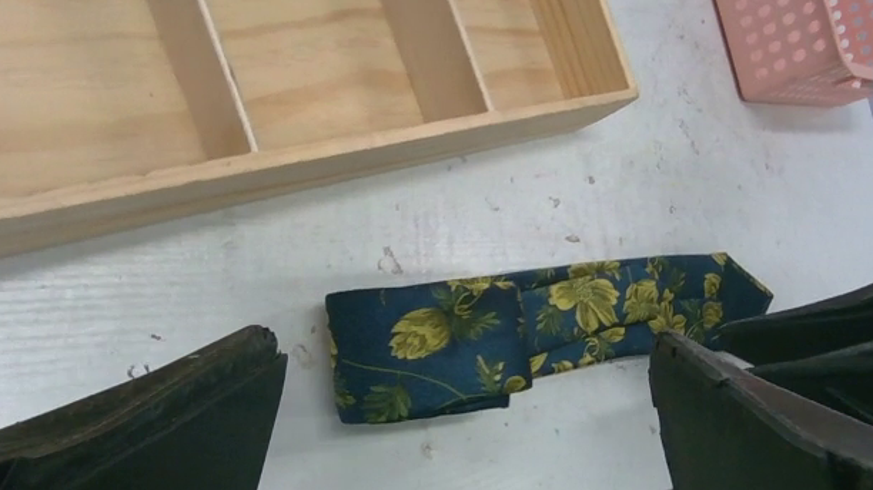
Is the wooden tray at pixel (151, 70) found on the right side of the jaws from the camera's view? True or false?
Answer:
False
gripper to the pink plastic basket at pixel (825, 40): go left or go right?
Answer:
right
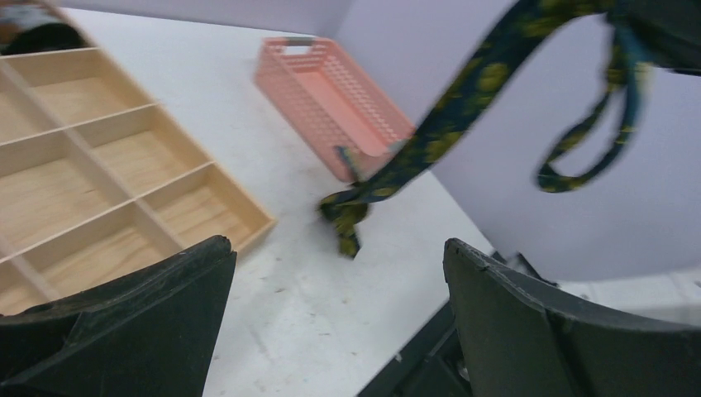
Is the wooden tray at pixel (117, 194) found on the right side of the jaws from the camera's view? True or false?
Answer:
False
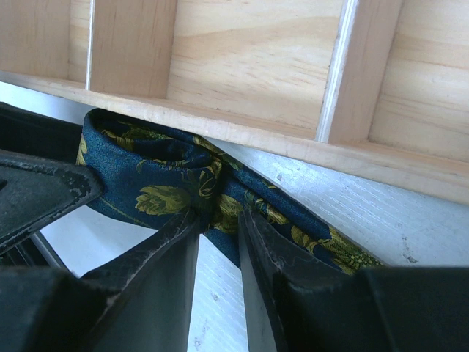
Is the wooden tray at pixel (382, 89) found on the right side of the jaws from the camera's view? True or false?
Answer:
True
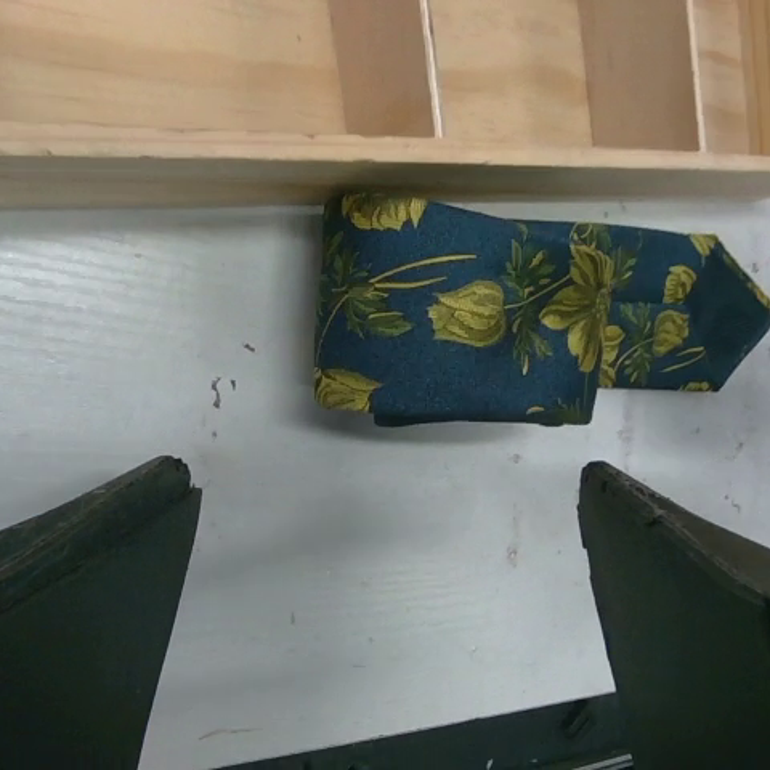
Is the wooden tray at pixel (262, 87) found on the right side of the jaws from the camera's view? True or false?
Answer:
False
